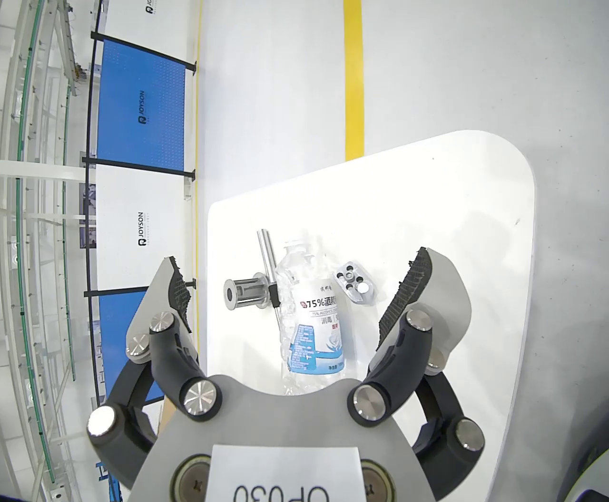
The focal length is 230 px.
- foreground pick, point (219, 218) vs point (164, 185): point (219, 218)
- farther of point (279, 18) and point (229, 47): point (229, 47)
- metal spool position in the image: (245, 295)
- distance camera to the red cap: can't see any red cap
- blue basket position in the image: can't see any blue basket
